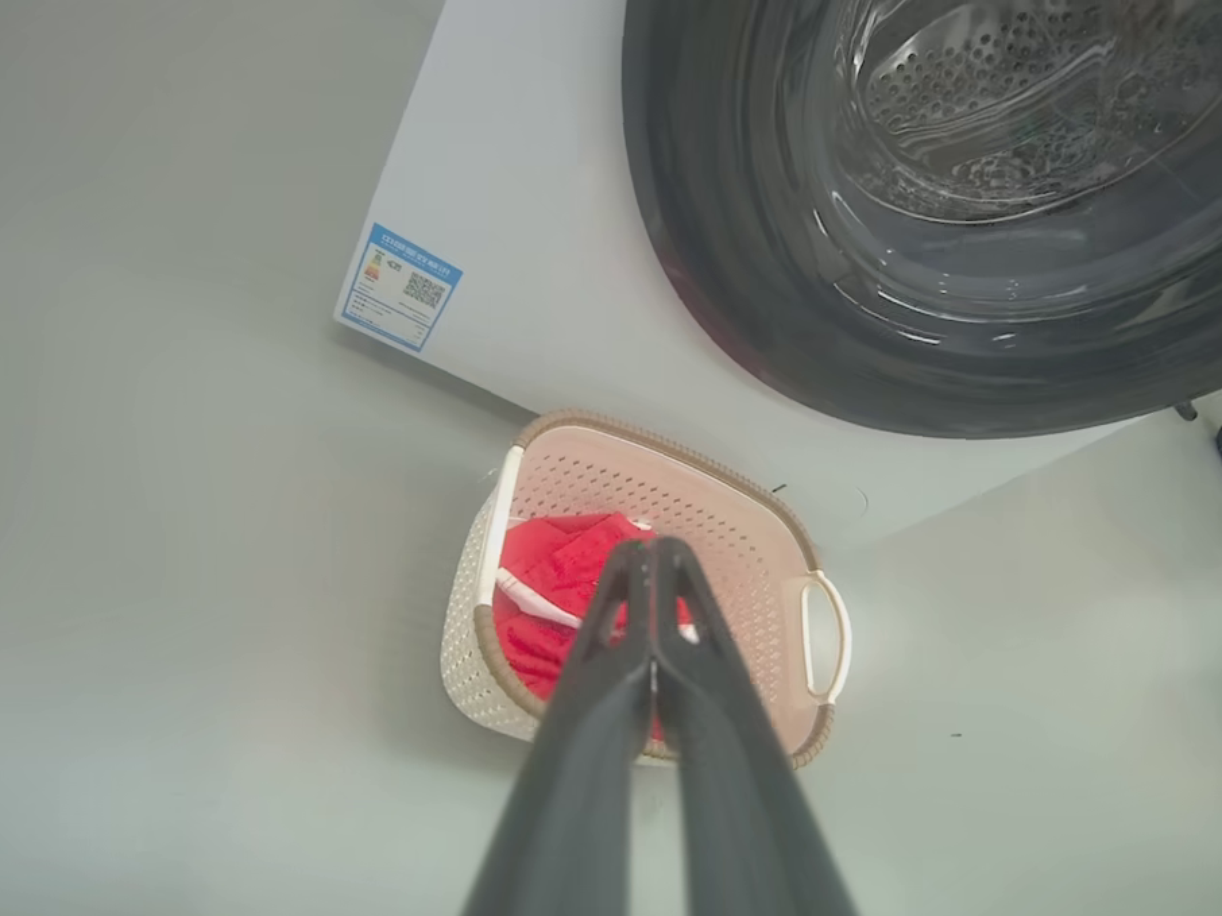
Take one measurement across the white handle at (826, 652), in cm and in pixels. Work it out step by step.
Physical span ≈ 10.4 cm
Edge pixels: (826, 576), (826, 704)
Span in the image = 704 - 576 = 128 px
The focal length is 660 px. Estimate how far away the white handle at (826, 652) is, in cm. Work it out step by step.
Depth = focal length × physical span / span in the image = 660 × 10.4 / 128 = 53.6 cm
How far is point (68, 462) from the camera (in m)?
0.409
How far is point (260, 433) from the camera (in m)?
0.488
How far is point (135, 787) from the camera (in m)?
0.368
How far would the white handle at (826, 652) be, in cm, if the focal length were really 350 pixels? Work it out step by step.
Depth = focal length × physical span / span in the image = 350 × 10.4 / 128 = 28.4 cm
